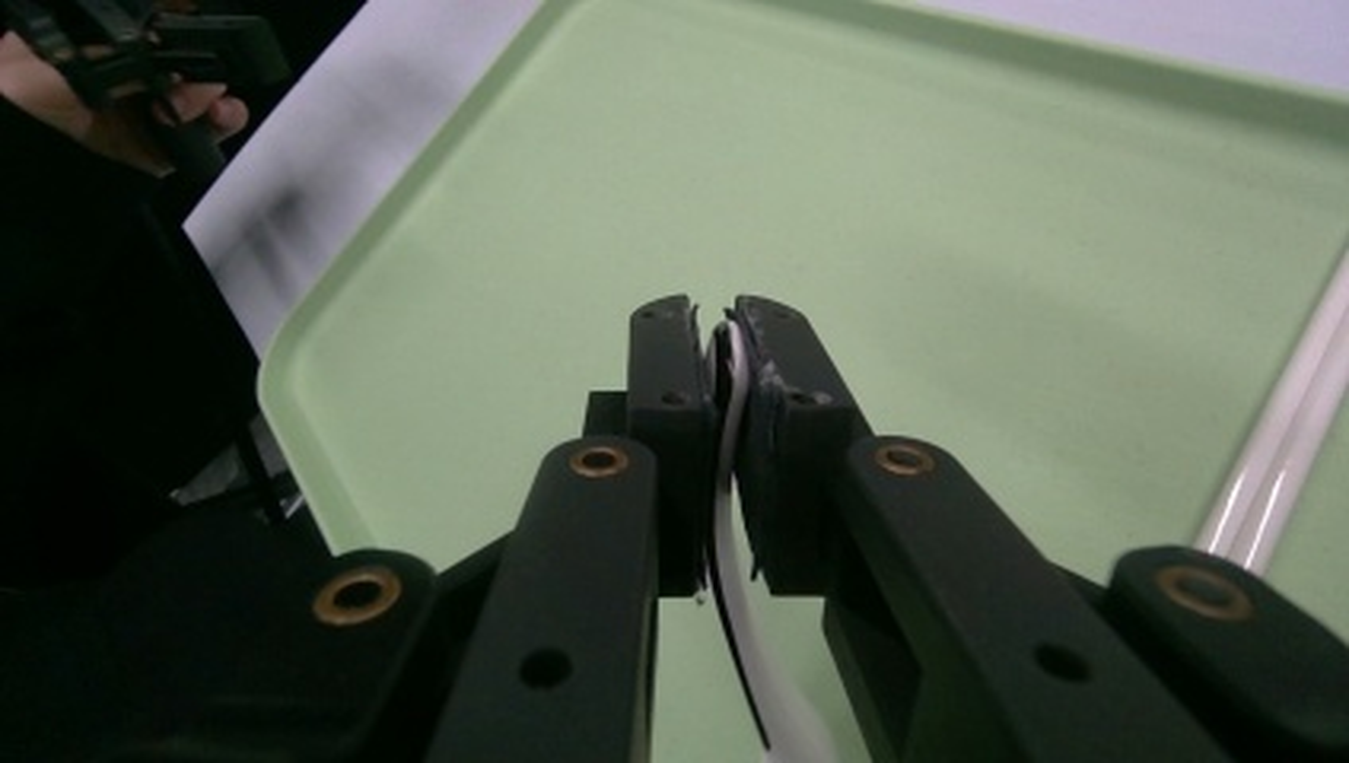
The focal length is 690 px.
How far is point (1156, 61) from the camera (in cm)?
17.2
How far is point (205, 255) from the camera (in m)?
0.44
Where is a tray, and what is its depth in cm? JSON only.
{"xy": [1038, 211], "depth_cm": 18.2}
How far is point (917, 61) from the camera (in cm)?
21.9
